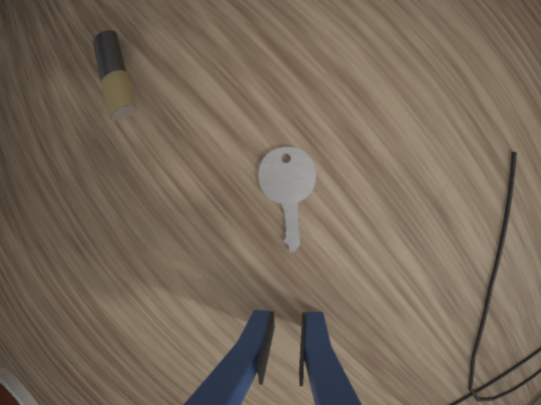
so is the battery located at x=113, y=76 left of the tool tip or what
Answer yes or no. yes
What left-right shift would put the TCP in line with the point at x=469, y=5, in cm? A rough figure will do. 10 to the right
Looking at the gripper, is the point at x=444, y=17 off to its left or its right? right
